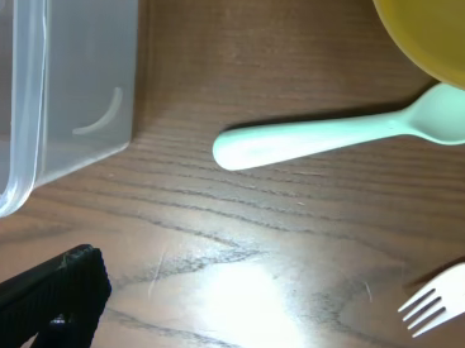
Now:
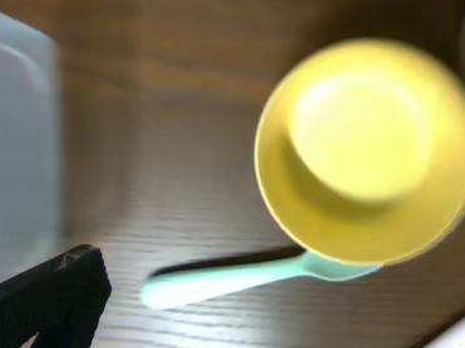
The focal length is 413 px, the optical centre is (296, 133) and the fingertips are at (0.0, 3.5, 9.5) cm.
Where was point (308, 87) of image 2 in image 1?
out of view
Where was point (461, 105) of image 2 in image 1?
out of view
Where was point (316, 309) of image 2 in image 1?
[416, 182]
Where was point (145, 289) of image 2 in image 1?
[217, 145]
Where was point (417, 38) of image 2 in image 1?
out of view
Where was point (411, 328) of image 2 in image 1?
out of view
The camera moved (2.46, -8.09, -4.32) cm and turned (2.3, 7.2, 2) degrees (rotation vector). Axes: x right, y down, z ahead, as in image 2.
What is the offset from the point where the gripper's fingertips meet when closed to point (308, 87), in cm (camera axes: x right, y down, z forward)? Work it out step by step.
In image 1: out of view, so can't triangulate
Depth by eye ≈ 24.5 cm
Right of the camera = (x - centre x) × depth / focal length = (308 - 296) × 24.5 / 413 = 0.7 cm
Down from the camera = (y - centre y) × depth / focal length = (87 - 133) × 24.5 / 413 = -2.7 cm
Offset = (right, down, depth) - fingertips = (0.7, -2.7, 24.5) - (0.0, 3.5, 9.5) = (0.7, -6.2, 15.0) cm
Between the fingers? no
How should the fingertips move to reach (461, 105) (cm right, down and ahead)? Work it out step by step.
In image 1: out of view, so can't triangulate
Depth by eye ≈ 21.2 cm
Right of the camera = (x - centre x) × depth / focal length = (461 - 296) × 21.2 / 413 = 8.5 cm
Down from the camera = (y - centre y) × depth / focal length = (105 - 133) × 21.2 / 413 = -1.4 cm
Offset = (right, down, depth) - fingertips = (8.5, -1.4, 21.2) - (0.0, 3.5, 9.5) = (8.5, -4.9, 11.7) cm
Between the fingers? no
